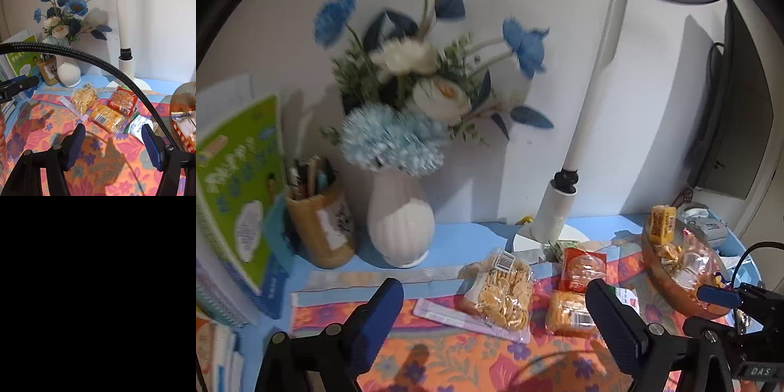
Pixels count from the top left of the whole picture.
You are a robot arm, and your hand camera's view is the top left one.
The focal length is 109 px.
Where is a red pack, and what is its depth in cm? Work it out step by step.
Pixel: (122, 99)
Opposite edges: (111, 94), (135, 106)
Span in pixels = √((135 - 111)² + (106 - 94)²) = 27 px
Physical span ≈ 7.0 cm
Depth = focal length × physical span / span in pixels = 109 × 7.0 / 27 = 28.3 cm
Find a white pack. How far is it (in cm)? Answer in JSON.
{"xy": [139, 123], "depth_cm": 24.7}
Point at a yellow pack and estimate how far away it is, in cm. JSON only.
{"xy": [107, 116], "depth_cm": 25.6}
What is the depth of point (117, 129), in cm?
24.5
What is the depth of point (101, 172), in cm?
19.3
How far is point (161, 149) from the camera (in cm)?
7.1
